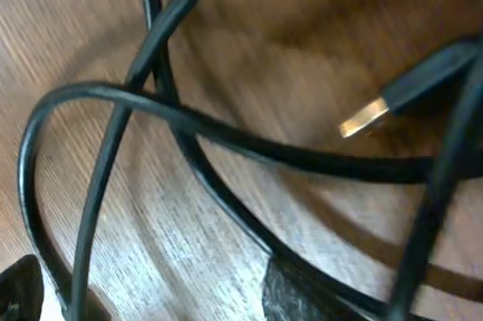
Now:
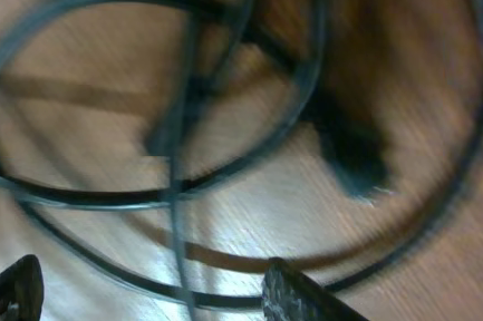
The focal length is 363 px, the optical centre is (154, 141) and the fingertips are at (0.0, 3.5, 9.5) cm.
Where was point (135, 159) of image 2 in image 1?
[335, 120]
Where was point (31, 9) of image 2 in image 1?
out of view
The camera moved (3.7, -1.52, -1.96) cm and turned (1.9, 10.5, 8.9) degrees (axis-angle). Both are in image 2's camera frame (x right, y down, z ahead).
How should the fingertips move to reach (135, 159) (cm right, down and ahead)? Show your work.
Match in image 1: (335, 120)
Lens distortion: small
With the camera's turn undone = (335, 120) rotated by (-1.9, -10.5, -8.9) degrees = (254, 112)
Disparity in x = 254 - 135 = 119 px
Pixels from centre = 254 - 154 = 100 px
Depth = (focal length * move right - pixels from centre * move ahead) / disparity = (363 * 3.7 - 100 * (-1.96)) / 119 = (1343.1 - (-196)) / 119 = 1539.1 / 119 = 12.9 cm
Right of the camera = (x - centre x) * depth / focal length = (135 - 154) * 12.9 / 363 = -0.7 cm
Down from the camera = (y - centre y) * depth / focal length = (159 - 141) * 12.9 / 363 = 0.6 cm
Offset = (right, down, depth) - fingertips = (-0.7, 0.6, 12.9) - (0.0, 3.5, 9.5) = (-0.7, -2.9, 3.4) cm
If I closed now, would that point be between the fingertips? no
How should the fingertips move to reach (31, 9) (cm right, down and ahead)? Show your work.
Match in image 1: out of view, so can't triangulate
Estimated depth: about 11.9 cm
Right of the camera = (x - centre x) * depth / focal length = (31 - 154) * 11.9 / 363 = -4.0 cm
Down from the camera = (y - centre y) * depth / focal length = (9 - 141) * 11.9 / 363 = -4.3 cm
Offset = (right, down, depth) - fingertips = (-4.0, -4.3, 11.9) - (0.0, 3.5, 9.5) = (-4.0, -7.8, 2.4) cm
If I closed now, would that point be between the fingertips? no
